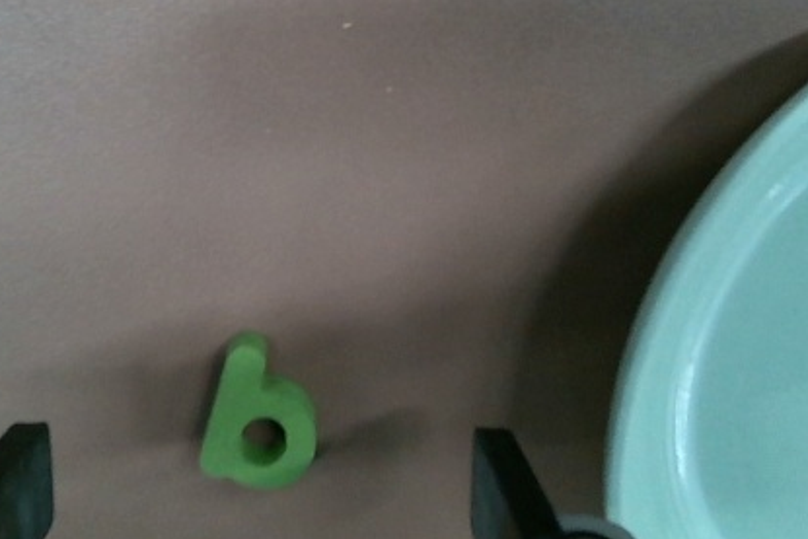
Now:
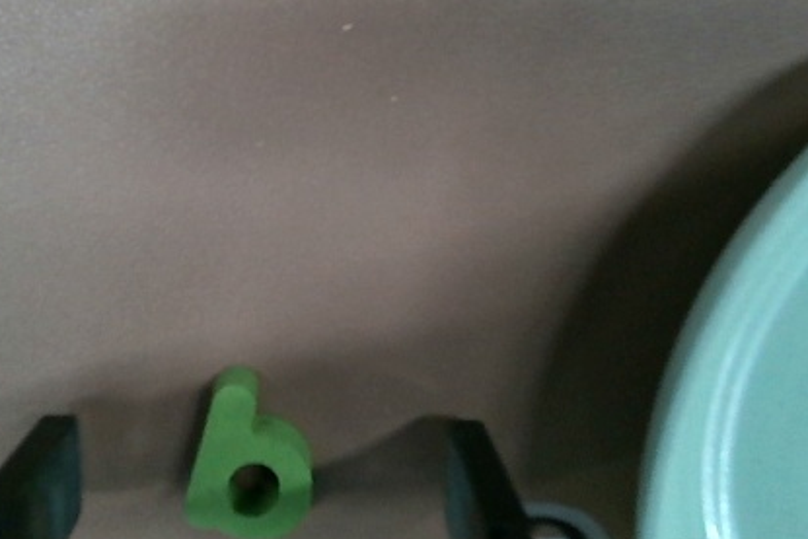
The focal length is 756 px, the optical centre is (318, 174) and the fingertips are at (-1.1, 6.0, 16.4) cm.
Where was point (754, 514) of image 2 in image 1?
[715, 466]
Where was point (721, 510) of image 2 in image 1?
[684, 462]
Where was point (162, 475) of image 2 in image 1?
[179, 429]
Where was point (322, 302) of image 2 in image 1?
[325, 272]
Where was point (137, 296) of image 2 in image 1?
[158, 267]
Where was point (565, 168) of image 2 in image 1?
[542, 152]
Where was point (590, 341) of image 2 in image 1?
[566, 309]
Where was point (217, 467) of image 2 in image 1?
[230, 421]
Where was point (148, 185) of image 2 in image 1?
[169, 167]
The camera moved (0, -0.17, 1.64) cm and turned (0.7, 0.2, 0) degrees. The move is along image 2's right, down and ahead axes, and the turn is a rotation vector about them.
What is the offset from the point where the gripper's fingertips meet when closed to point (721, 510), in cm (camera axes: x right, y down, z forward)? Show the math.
In image 1: (684, 462)
Lens distortion: small
With the camera's turn undone = (684, 462) rotated by (-0.7, -0.2, 0) degrees = (682, 472)
Shift in x = 682 - 721 = -39 px
Pixels from centre = 682 - 318 = 364 px
Depth = (focal length × move right - pixels from centre × move ahead) / shift = (756 × 0 - 364 × 1.64) / (-39) = (0 - 596.96) / (-39) = -596.96 / (-39) = 15.3 cm
Right of the camera ≈ 8.3 cm
Down from the camera ≈ 6.9 cm
Offset = (right, down, depth) - fingertips = (8.3, 6.9, 15.3) - (-1.1, 6.0, 16.4) = (9.4, 0.9, -1.1) cm
If I closed now, would that point be between the fingertips? no
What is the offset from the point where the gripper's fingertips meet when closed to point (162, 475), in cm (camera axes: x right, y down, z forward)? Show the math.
In image 1: (179, 429)
Lens distortion: small
With the camera's turn undone = (179, 429) rotated by (-0.7, -0.2, 0) degrees = (176, 439)
Shift in y = 439 - 475 = -36 px
Pixels from centre = 439 - 174 = 265 px
Depth = (focal length × move down - pixels from centre × move ahead) / shift = (756 × (-0.17) - 265 × 1.64) / (-36) = (-128.52 - 434.6) / (-36) = -563.12 / (-36) = 15.6 cm
Right of the camera = (x - centre x) × depth / focal length = (162 - 318) × 15.6 / 756 = -3.2 cm
Down from the camera = (y - centre y) × depth / focal length = (475 - 174) × 15.6 / 756 = 6.2 cm
Offset = (right, down, depth) - fingertips = (-3.2, 6.2, 15.6) - (-1.1, 6.0, 16.4) = (-2.1, 0.2, -0.8) cm
If I closed now, would that point be between the fingertips? maybe
